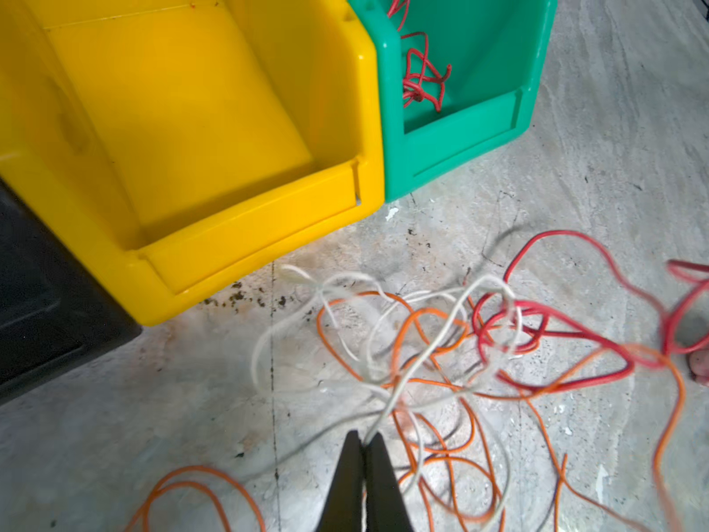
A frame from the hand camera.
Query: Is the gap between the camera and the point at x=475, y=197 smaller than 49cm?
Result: yep
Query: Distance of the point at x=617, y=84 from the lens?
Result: Close to 29.1cm.
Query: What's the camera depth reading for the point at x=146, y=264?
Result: The depth is 10.7cm.
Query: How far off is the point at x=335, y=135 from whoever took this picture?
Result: I'd say 15.0cm.
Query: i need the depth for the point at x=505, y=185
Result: About 22.2cm from the camera.
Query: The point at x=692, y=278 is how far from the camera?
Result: The camera is 24.7cm from the point at x=692, y=278.
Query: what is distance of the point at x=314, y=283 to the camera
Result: It's 16.8cm away.
